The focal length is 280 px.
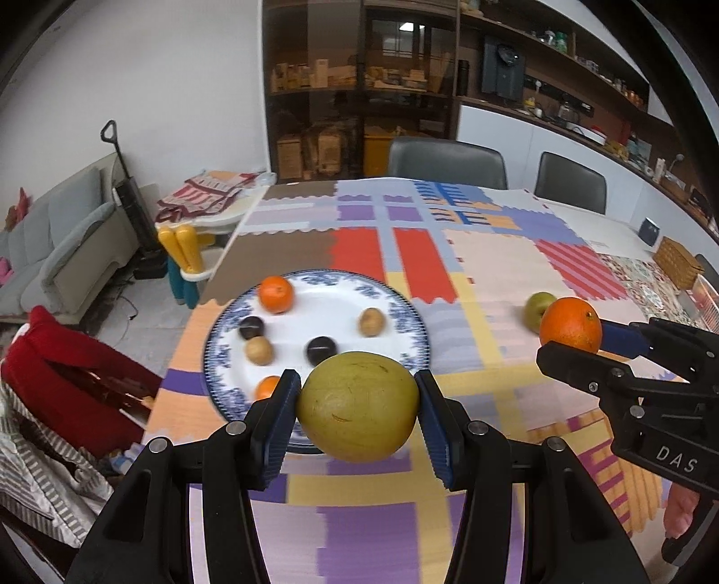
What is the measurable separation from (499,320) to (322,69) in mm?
1264

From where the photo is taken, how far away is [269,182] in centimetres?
113.1

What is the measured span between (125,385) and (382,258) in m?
0.393

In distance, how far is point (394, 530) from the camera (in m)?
0.148

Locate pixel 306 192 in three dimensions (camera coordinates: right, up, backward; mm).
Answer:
(-110, 250, -568)

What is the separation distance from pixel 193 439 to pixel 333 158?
1.334 meters

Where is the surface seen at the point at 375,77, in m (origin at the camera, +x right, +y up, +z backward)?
(0.092, 1.078, -0.977)

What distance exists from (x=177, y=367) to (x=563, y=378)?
0.319 metres

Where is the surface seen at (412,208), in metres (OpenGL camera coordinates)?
(0.110, 0.190, -0.509)

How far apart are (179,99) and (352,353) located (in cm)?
181.8

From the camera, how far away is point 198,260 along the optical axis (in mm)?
1108

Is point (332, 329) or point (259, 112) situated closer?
point (332, 329)

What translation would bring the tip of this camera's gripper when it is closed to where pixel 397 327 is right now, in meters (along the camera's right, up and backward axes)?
(0.042, 0.013, -0.146)

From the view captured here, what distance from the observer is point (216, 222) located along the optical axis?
40.61 inches

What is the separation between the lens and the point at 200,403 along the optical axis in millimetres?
214

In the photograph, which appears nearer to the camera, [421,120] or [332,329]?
[332,329]

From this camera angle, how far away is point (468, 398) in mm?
227

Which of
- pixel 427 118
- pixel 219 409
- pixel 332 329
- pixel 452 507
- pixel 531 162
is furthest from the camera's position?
pixel 427 118

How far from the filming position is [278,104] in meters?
0.986

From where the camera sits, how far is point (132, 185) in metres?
1.155

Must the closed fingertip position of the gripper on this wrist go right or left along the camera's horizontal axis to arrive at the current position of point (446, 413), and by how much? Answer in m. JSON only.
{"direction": "right", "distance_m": 0.032}

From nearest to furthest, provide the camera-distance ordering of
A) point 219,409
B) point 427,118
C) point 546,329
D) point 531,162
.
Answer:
point 546,329, point 219,409, point 531,162, point 427,118

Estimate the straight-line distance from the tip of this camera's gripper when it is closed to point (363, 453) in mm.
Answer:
42

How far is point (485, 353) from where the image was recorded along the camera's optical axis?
0.263 m

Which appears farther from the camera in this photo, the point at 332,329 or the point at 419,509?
the point at 332,329

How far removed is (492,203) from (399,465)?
602 millimetres

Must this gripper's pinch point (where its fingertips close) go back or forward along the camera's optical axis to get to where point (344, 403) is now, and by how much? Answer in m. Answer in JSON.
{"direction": "back", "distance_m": 0.037}
